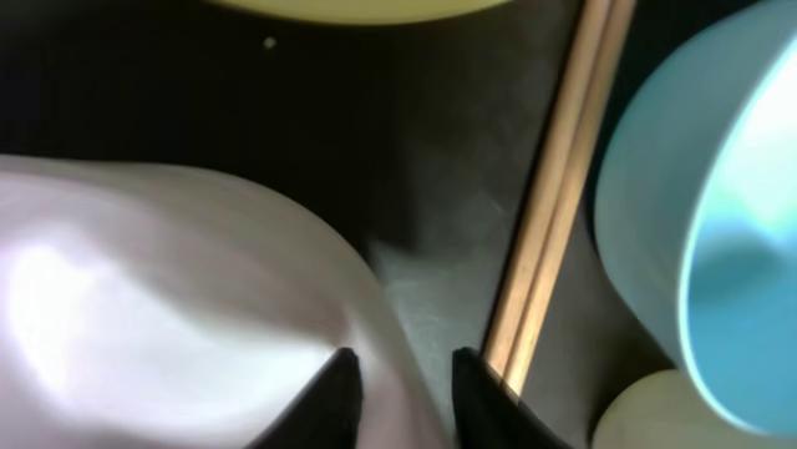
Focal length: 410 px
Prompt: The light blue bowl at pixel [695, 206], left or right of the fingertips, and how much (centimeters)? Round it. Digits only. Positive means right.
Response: 6

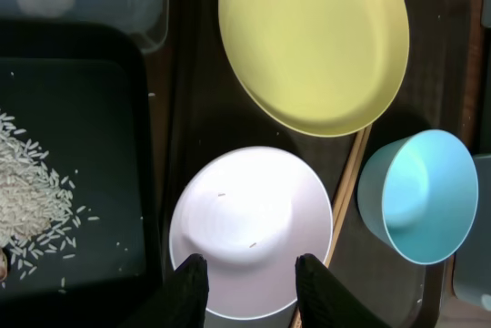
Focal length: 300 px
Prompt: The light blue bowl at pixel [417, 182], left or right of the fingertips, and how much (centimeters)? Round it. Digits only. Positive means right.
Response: 18

